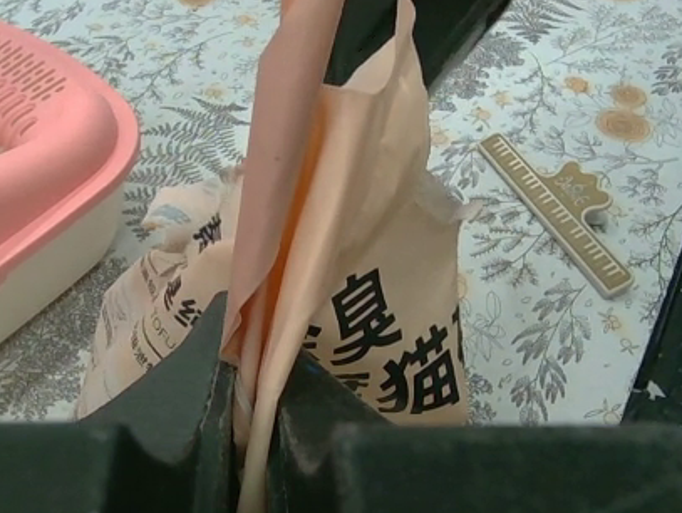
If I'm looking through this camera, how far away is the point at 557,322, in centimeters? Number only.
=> 40.6
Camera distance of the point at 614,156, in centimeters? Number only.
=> 50.5
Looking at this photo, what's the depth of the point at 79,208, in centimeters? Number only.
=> 33.4
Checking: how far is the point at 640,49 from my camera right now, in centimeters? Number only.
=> 60.1
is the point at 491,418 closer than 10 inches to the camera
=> no
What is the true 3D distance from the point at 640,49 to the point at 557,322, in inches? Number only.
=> 12.7
